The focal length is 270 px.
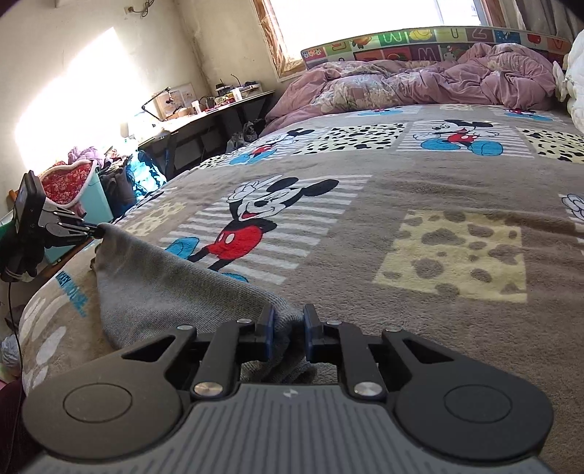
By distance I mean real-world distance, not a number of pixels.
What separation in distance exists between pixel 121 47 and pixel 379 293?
2283 millimetres

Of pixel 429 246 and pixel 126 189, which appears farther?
pixel 126 189

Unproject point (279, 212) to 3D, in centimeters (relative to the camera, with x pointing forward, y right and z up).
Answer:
(39.5, -1.2, 4.9)

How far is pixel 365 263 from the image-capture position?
253 mm

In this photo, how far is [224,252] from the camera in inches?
13.53

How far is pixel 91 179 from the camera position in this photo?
1.03 m

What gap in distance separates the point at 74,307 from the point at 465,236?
1.834ft

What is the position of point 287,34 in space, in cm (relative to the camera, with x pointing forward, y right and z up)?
(145.4, -0.8, 145.6)

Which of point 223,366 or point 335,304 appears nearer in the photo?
point 223,366

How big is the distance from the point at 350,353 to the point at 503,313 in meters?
0.17

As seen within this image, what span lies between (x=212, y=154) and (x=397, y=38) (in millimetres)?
1665

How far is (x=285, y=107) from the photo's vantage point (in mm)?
1460

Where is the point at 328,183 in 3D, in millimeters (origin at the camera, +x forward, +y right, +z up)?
(433, 65, 102)

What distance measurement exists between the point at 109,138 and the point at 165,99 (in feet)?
2.02

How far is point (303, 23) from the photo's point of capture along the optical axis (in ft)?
4.43

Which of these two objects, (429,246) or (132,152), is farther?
(132,152)

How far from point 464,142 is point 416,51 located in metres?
1.11

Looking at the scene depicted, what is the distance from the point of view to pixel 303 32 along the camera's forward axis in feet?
4.56

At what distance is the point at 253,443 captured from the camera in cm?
4.0

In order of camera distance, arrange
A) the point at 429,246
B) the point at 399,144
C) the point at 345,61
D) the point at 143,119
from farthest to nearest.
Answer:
the point at 143,119 > the point at 345,61 > the point at 399,144 > the point at 429,246

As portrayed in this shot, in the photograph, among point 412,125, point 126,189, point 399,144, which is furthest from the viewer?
point 126,189

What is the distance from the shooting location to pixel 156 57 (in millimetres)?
1565

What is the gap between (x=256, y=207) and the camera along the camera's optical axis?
438 millimetres
